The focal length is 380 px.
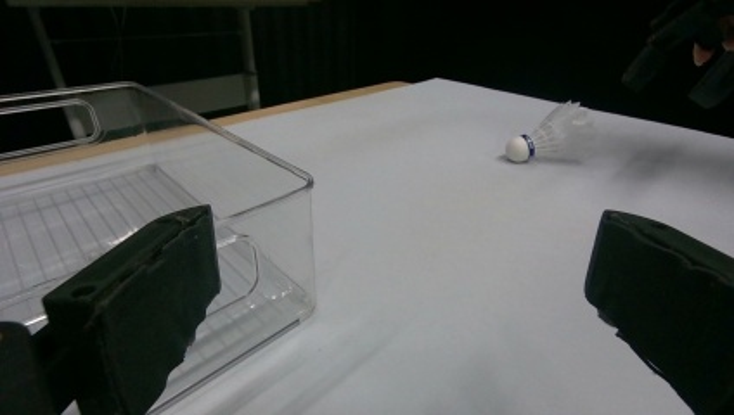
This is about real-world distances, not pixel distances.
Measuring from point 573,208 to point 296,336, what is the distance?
248mm

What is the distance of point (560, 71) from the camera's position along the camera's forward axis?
88.7 cm

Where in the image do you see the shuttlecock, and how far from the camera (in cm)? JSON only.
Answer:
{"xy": [553, 135], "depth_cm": 37.7}

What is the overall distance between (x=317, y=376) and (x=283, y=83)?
184.8 cm

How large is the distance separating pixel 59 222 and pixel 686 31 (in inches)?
21.65

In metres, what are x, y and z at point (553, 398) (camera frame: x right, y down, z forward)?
(0.082, 0.084, 0.164)

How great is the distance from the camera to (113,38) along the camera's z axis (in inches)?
62.20

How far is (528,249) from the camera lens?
0.26m

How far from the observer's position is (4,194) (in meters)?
0.29

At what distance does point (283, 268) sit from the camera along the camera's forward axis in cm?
16.9

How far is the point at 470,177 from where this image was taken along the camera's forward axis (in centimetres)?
35.7

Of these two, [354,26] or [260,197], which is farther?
[354,26]

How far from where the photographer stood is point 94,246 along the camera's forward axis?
0.806 ft

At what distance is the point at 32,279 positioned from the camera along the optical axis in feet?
0.71

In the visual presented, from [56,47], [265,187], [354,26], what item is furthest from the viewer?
[354,26]

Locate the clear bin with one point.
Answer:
(274, 218)

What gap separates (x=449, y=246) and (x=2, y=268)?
27.8 centimetres

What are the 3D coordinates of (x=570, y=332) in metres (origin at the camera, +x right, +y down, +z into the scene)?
(0.107, 0.066, 0.197)

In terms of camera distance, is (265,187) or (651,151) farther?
(651,151)
